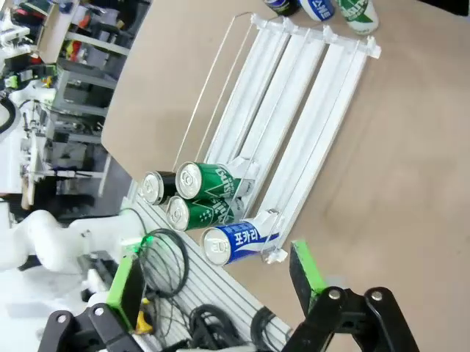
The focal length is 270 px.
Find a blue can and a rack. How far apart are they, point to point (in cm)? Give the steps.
Blue can: pixel (225, 243), depth ~ 32.8 cm
Rack: pixel (284, 58), depth ~ 42.5 cm
Gap in the image plane ~ 30.9 cm
Depth gap = 42.5 - 32.8 = 9.7 cm
Distance = sqrt(gap in the image plane**2 + depth gap**2) = sqrt(30.9**2 + 9.7**2) = 32.4 cm
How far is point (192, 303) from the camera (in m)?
0.767
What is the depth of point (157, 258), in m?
0.853
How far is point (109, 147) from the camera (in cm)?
80.2
